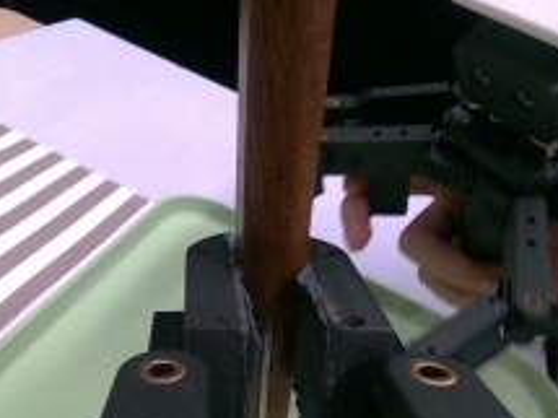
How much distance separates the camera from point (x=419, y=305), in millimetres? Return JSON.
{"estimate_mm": 359}

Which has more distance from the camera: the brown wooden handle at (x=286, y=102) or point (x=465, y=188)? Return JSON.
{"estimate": "point (x=465, y=188)"}

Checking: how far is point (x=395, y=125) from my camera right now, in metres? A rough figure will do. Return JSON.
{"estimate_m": 0.26}

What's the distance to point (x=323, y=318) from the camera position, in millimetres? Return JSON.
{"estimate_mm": 81}

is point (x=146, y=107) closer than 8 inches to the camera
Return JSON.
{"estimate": false}

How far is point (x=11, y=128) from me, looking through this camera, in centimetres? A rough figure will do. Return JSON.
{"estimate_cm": 39}

